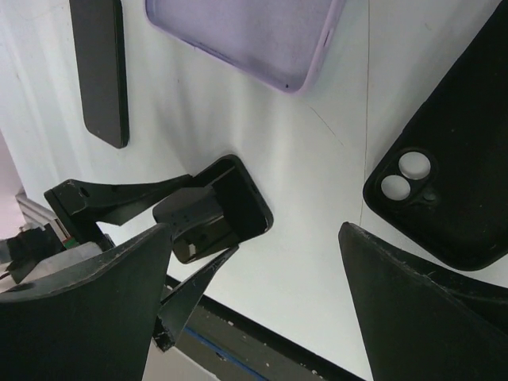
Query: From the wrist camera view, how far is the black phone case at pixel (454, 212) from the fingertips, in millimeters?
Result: approx 112 millimeters
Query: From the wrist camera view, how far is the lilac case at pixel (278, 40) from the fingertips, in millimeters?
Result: approx 120 millimeters
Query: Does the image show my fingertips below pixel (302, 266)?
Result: no
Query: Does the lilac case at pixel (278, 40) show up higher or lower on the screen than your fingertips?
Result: higher
